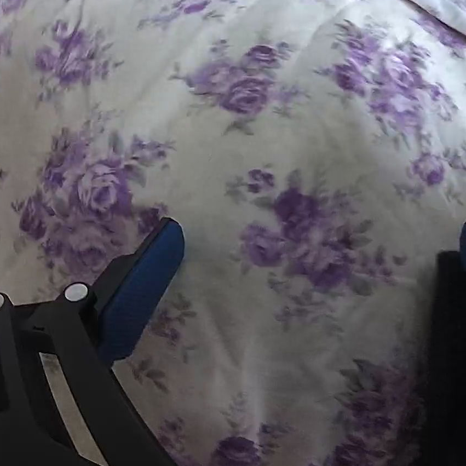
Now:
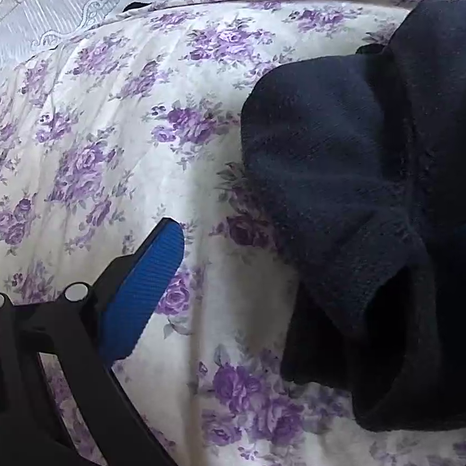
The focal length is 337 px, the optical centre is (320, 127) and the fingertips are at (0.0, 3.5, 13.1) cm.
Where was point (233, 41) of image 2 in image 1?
[401, 84]
